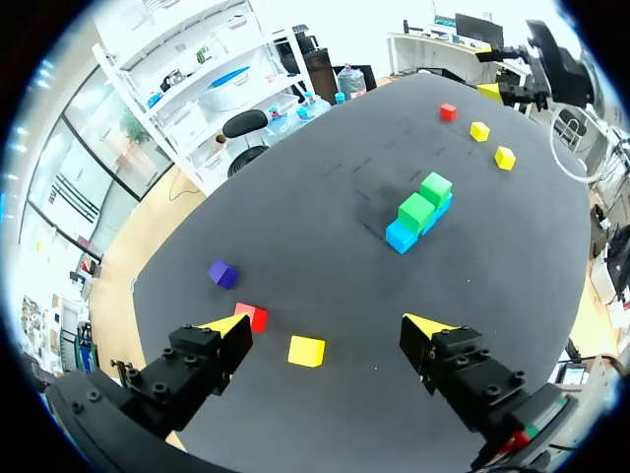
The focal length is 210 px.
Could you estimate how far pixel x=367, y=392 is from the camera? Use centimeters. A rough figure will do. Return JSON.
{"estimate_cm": 18}

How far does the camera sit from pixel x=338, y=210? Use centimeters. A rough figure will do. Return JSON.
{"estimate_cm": 30}

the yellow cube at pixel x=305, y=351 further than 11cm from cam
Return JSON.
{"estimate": true}

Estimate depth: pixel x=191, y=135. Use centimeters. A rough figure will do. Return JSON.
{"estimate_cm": 104}

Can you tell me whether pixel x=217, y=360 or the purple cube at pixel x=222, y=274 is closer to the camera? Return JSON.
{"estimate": "pixel x=217, y=360"}

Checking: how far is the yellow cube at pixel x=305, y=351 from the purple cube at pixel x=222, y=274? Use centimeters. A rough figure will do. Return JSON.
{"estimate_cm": 16}

